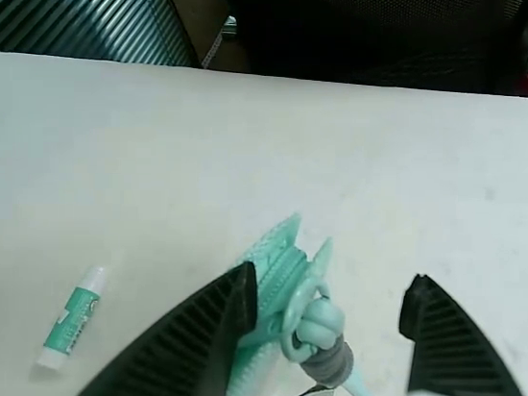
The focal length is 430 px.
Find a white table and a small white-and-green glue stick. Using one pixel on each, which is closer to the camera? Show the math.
White table: at (109, 133), depth ≈ 36.2 cm
Small white-and-green glue stick: at (71, 315), depth ≈ 30.2 cm
Comparison: 30.2 < 36.2
Answer: small white-and-green glue stick
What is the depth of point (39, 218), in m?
0.341
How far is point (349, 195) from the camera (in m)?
0.311
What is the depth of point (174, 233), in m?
0.318
